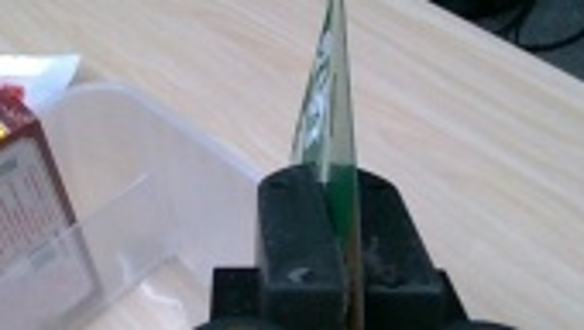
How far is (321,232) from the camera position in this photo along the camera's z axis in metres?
0.09

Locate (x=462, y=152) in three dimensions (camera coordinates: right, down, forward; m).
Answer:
(0.092, -0.006, 0.414)

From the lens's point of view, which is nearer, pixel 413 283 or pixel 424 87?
pixel 413 283

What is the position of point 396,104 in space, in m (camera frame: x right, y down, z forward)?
(0.060, -0.035, 0.441)

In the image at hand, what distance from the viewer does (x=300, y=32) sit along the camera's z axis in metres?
0.49

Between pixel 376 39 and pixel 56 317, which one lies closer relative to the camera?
pixel 56 317

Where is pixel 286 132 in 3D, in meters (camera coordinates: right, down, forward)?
(-0.004, -0.018, 0.427)

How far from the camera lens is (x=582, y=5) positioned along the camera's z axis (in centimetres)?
167.0

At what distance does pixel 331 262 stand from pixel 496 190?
33.3 centimetres

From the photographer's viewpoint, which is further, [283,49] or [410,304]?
[283,49]

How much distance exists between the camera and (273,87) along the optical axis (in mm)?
452

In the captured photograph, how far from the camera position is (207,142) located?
0.970 feet

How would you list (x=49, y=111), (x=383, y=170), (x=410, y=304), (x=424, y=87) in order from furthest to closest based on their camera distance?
(x=424, y=87), (x=383, y=170), (x=49, y=111), (x=410, y=304)

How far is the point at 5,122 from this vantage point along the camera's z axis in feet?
0.84

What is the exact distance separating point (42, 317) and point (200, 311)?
7.2cm

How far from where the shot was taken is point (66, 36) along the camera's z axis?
49.2 centimetres

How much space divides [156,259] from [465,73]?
0.22 metres

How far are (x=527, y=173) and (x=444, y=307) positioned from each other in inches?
13.54

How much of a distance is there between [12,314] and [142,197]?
0.07m

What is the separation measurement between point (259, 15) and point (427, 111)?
0.14m

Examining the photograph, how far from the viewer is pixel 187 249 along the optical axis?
361mm

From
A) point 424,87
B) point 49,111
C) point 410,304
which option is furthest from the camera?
point 424,87

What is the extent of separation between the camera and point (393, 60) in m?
0.47
